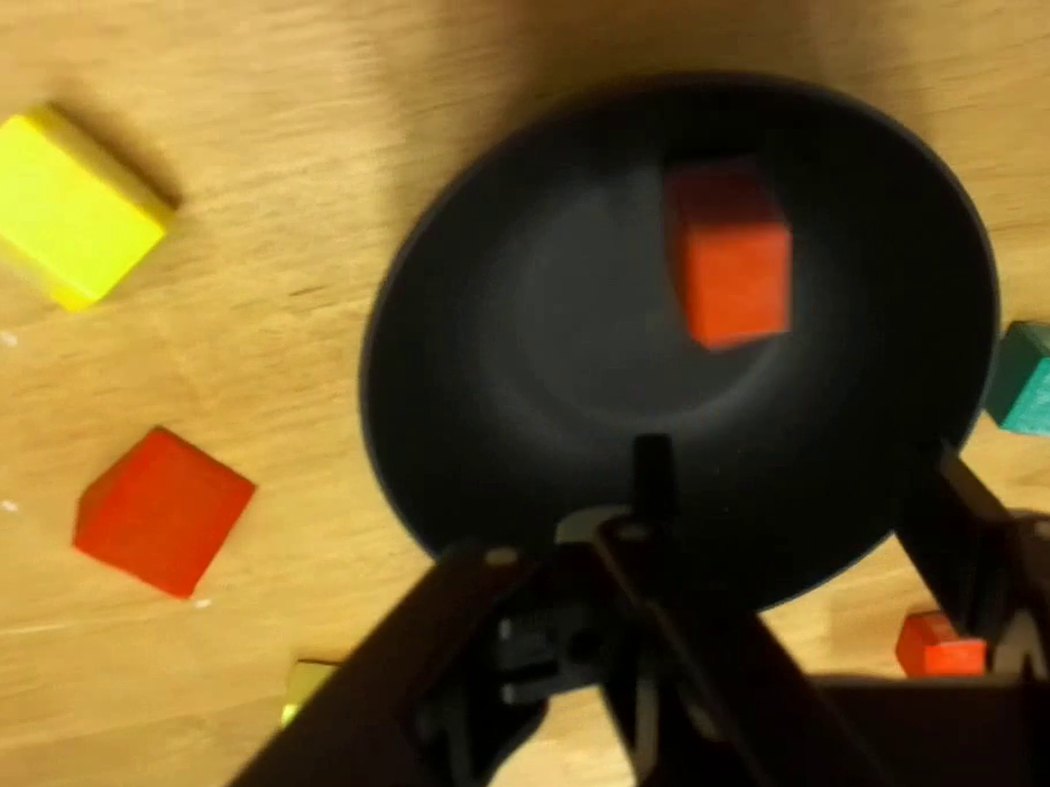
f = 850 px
the red triangular block at (163, 511) how wide
Answer in cm. Leave out the unit.
4
Between the black bowl and the yellow pentagonal block at (52, 207), which is nearer the lens?
yellow pentagonal block
